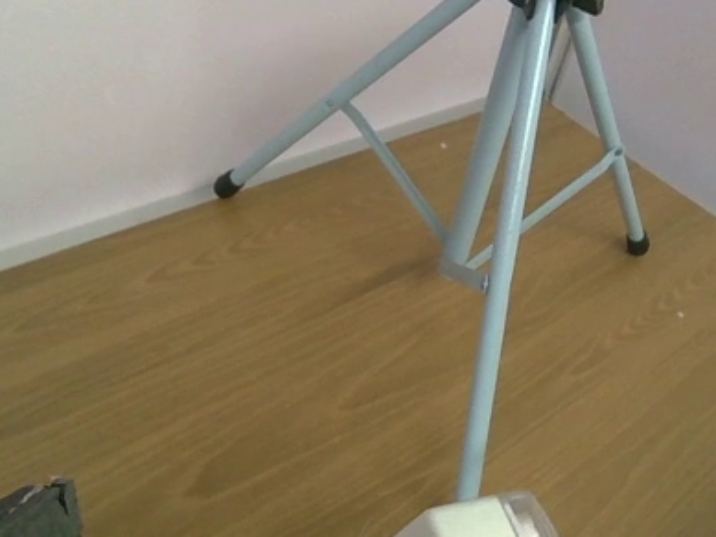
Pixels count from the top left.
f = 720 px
Measured from the camera, the farther of the spot at pixel x=705, y=265 and the spot at pixel x=551, y=39 is the spot at pixel x=705, y=265.
The distance between the lens and the spot at pixel x=459, y=274 is 526 millimetres.
From the viewpoint of this photo, the spot at pixel x=256, y=361 is 496 millimetres away.
